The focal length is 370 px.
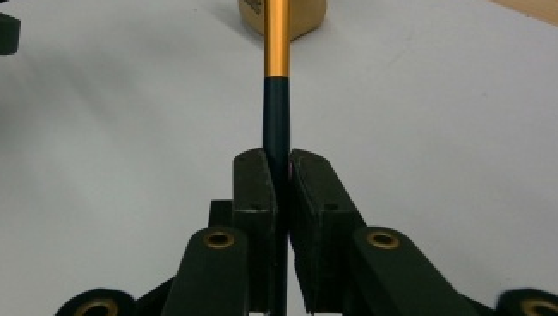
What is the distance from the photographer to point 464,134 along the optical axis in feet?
0.859

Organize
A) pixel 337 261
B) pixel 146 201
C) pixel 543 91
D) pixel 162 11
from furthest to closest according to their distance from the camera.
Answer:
pixel 162 11, pixel 543 91, pixel 146 201, pixel 337 261

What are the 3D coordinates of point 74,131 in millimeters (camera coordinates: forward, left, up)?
(272, 157, 20)

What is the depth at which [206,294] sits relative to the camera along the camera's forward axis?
53mm

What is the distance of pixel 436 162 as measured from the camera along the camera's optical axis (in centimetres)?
24.8

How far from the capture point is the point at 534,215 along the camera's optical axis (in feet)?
0.732

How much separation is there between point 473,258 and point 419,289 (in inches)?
6.88

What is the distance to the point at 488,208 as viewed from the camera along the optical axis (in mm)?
226

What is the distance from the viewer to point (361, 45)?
1.076ft

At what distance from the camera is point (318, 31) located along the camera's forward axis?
34.3 cm

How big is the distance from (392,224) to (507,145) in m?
0.101

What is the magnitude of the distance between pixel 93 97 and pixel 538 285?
1.051 feet

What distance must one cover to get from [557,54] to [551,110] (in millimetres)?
68

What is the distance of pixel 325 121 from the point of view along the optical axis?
27.2 centimetres

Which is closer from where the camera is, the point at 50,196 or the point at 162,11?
the point at 50,196

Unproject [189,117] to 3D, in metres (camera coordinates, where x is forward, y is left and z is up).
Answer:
(0.278, 0.068, 0.031)

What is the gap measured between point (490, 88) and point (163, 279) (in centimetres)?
26.4

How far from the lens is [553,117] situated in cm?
26.9

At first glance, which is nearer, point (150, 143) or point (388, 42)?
point (150, 143)

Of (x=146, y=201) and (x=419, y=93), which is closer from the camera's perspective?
(x=146, y=201)

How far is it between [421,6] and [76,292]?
0.367m

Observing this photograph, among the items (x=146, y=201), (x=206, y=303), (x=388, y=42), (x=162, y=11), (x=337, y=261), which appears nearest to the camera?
(x=206, y=303)

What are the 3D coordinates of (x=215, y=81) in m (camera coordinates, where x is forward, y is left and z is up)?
(0.304, 0.053, 0.063)
